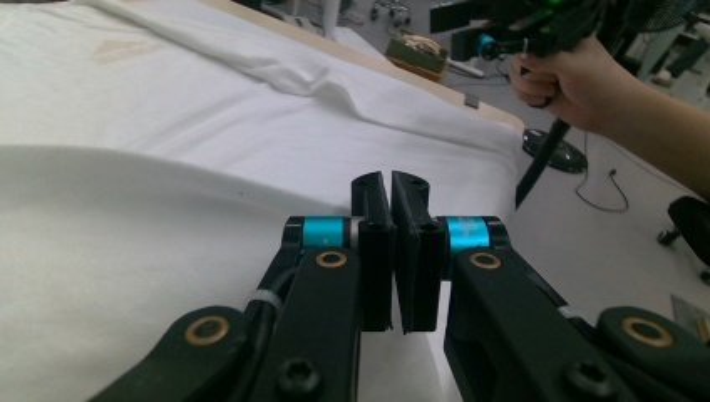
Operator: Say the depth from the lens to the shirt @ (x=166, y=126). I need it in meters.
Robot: 0.28 m.
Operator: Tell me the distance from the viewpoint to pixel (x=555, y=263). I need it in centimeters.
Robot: 129 cm.
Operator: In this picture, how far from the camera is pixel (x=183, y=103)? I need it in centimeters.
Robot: 31 cm.
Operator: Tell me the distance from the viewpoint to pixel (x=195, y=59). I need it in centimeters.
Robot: 38 cm.
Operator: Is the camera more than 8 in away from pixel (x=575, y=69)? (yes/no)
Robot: Yes.
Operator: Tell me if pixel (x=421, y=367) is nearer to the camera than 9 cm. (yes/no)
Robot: No.
